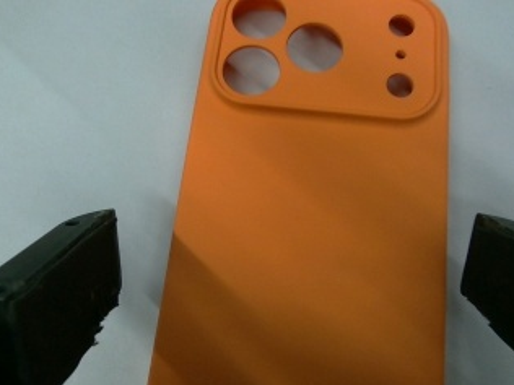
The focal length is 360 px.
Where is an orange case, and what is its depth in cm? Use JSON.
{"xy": [304, 296], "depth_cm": 8.0}
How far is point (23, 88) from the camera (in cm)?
12.3
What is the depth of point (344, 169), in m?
0.10
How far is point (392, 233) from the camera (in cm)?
9.6
